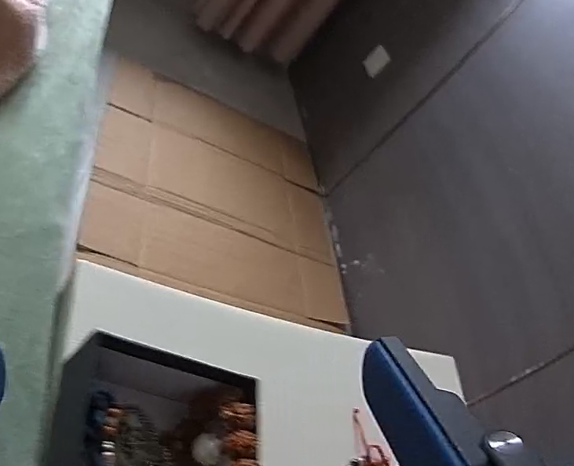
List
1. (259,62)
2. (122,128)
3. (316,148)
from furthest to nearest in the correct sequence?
(259,62), (316,148), (122,128)

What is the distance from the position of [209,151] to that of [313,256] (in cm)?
39.0

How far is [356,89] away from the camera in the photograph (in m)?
1.479

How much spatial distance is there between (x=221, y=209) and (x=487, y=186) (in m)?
0.624

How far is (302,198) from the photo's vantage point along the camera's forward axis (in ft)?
4.607

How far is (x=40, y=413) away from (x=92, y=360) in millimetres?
67

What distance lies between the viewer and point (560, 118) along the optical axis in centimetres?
87.3

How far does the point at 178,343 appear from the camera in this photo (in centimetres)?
33.0

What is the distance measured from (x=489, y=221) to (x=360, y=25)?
915 mm

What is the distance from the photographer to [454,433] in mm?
83

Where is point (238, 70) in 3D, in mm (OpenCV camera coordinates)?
(-157, -565, 1623)

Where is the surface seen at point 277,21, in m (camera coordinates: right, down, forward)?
(-0.010, -0.747, 1.610)

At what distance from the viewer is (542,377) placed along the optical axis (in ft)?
2.501

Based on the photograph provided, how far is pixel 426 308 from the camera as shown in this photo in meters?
1.037

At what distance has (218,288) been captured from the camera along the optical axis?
1007 mm

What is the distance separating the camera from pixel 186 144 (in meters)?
1.210

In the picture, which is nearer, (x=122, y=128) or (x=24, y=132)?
(x=24, y=132)

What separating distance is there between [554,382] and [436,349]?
0.954 feet

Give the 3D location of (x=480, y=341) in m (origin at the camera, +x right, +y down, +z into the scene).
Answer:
(0.393, 0.215, 0.898)

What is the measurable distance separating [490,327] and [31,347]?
0.853 meters

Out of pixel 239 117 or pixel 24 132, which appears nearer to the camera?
pixel 24 132

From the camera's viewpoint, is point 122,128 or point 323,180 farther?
point 323,180

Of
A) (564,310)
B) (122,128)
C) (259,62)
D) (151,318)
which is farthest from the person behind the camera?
(259,62)
